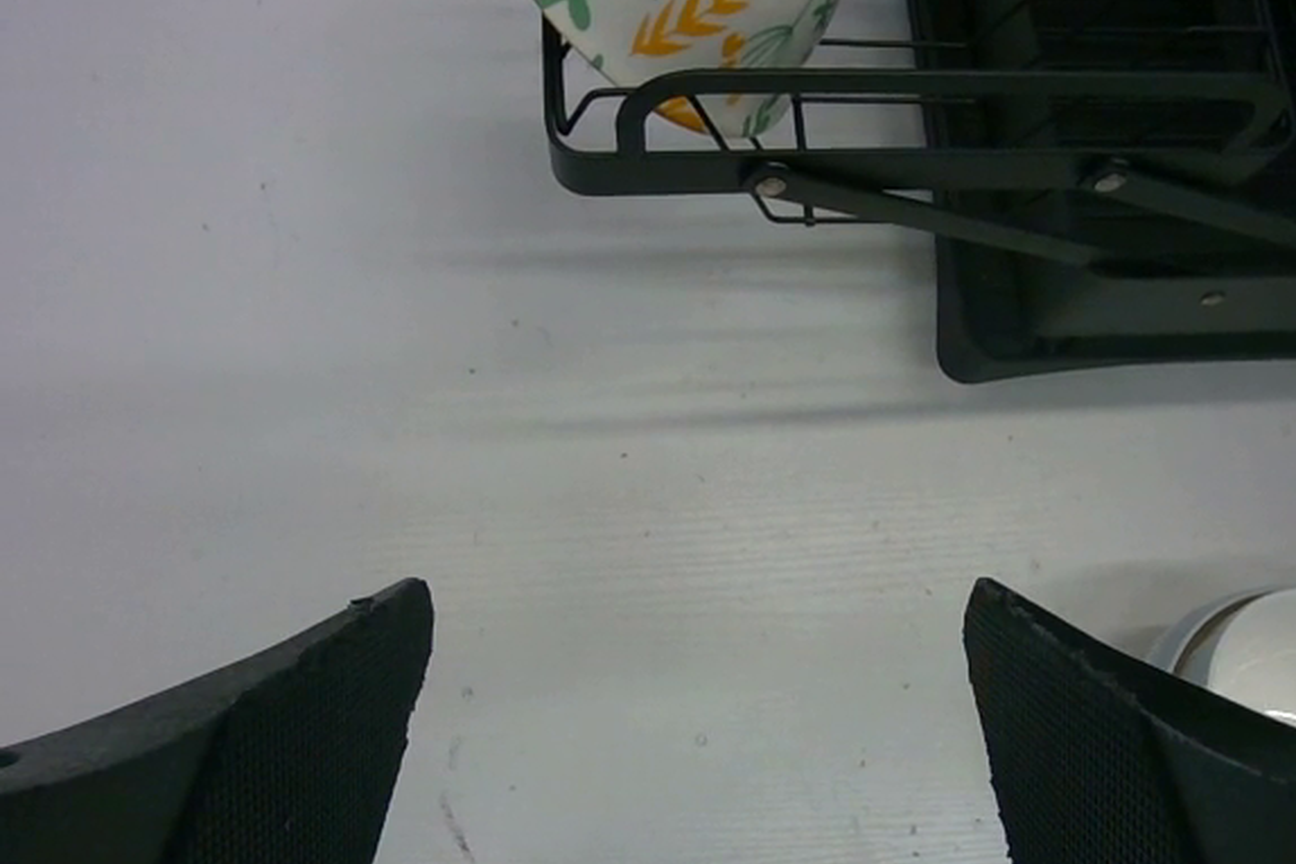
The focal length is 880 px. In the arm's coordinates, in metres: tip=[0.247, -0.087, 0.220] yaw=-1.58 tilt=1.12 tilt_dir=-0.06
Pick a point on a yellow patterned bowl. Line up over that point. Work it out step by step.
Yellow patterned bowl: pixel (649, 12)
Spot straight below the gripper: (652, 700)
Error right in the image ≈ -0.010 m
Error up in the image ≈ 0.152 m
Image right, in the arm's axes = (cos(yaw), sin(yaw)) = (cos(-1.58), sin(-1.58)) = (-0.009, -1.000)
Image up, in the arm's axes = (-sin(yaw), cos(yaw)) = (1.000, -0.009)
Move = error right * image right + error up * image up = -0.010 * (-0.009, -1.000) + 0.152 * (1.000, -0.009) = (0.152, 0.009) m
Goal = tip + move = (0.247, -0.087) + (0.152, 0.009) = (0.399, -0.078) m
Length of the move = sqrt(0.152^2 + 0.009^2) = 0.152 m
Lined up already (within 0.02 m)? 0.152 >= 0.02, so no
